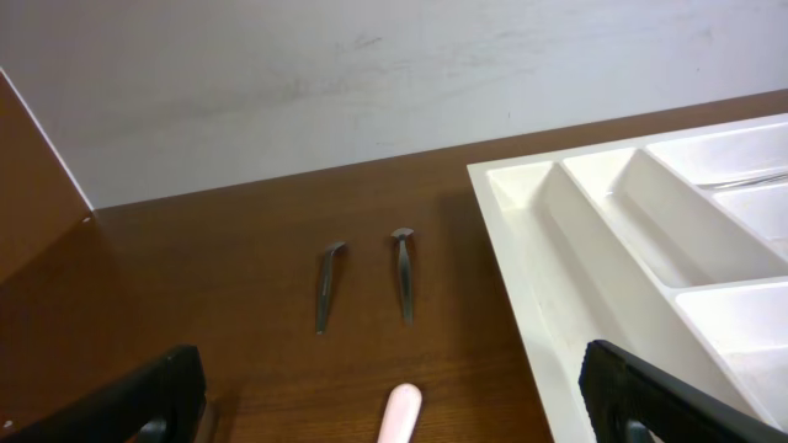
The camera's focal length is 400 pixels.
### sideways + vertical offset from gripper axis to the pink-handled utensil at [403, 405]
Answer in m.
right: 0.005, down: 0.147

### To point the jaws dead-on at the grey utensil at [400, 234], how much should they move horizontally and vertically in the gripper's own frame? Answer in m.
right: 0.005, down: 0.129

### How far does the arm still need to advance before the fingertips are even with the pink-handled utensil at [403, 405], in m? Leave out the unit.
0.108

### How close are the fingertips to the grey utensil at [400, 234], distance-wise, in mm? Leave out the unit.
336

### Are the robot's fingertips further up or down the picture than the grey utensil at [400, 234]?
down

